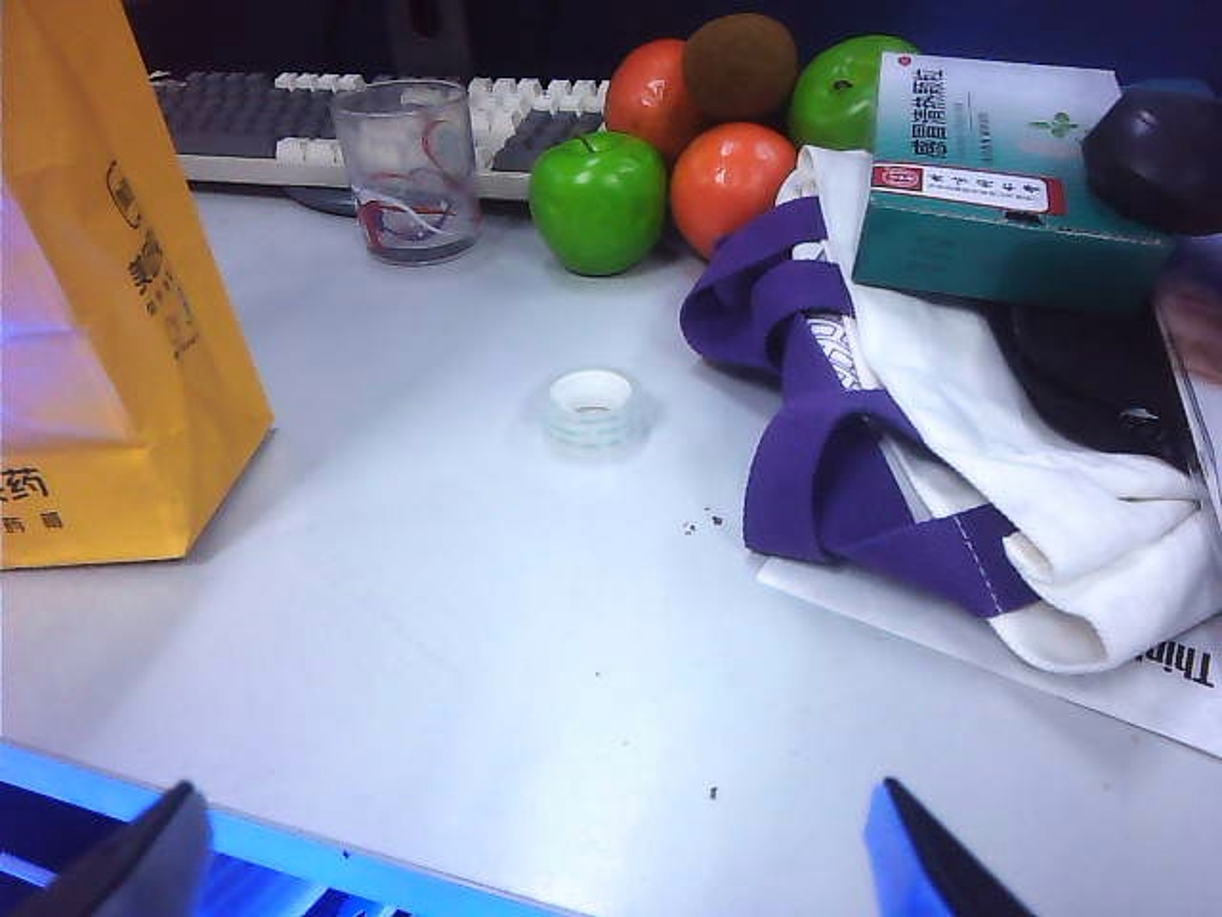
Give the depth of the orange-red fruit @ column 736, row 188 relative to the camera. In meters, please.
approximately 0.465 meters
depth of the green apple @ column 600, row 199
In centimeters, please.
approximately 47.1 centimeters
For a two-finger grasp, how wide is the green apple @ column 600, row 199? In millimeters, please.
approximately 78 millimeters
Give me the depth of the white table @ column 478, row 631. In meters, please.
approximately 0.289 meters
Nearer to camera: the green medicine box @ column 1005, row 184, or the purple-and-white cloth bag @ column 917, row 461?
the purple-and-white cloth bag
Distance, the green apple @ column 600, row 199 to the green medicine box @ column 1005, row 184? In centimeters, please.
approximately 21.4 centimeters
